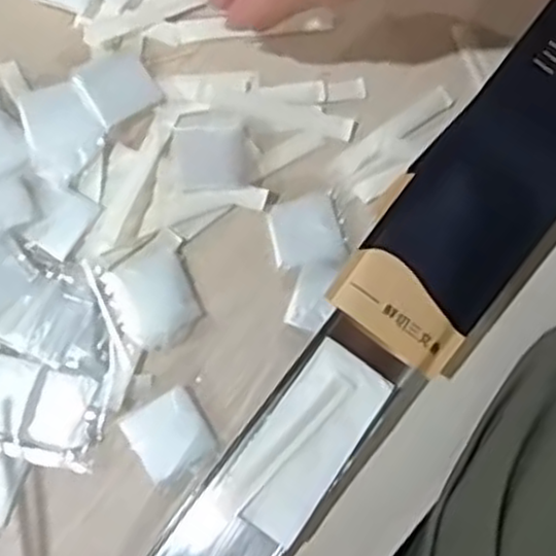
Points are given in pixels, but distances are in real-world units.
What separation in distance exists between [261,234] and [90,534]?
0.184 metres

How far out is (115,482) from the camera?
0.415 m

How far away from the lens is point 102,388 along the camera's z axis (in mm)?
418

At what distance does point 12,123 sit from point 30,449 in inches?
7.14

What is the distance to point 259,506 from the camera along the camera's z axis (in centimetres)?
40.0

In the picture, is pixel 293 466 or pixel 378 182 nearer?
pixel 293 466

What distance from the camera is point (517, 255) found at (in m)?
0.416

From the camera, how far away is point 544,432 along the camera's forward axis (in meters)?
0.383

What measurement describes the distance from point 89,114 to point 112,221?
66mm

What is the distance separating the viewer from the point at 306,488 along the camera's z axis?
40.0 cm

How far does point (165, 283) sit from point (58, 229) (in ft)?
0.218

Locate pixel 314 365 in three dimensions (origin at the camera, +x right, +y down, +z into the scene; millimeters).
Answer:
(19, 45, 412)

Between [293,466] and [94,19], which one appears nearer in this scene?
[293,466]

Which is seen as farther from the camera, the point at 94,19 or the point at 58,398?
the point at 94,19

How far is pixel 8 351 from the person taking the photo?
0.414 meters

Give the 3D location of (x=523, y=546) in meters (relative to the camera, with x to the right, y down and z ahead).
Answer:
(0.107, 0.117, 0.348)

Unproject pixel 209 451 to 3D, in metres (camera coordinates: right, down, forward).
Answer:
(-0.036, 0.092, 0.418)

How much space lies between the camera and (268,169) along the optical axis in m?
0.453

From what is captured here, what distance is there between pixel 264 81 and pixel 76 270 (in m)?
0.154

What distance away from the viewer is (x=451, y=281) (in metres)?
0.411

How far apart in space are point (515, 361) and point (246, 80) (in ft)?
0.731
